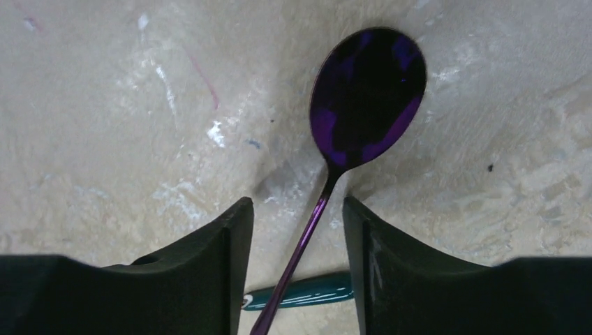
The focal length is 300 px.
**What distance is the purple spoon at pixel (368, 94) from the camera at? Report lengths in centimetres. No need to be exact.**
Maybe 12 cm.

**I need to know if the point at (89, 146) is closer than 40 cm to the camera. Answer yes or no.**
yes

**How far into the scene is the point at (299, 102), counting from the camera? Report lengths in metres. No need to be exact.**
It's roughly 0.12 m from the lens.

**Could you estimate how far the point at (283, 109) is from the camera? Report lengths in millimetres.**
Approximately 127 mm.

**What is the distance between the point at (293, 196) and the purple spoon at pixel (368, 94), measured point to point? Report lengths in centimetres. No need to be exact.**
Around 6 cm.

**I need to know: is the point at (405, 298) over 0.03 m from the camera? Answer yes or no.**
yes

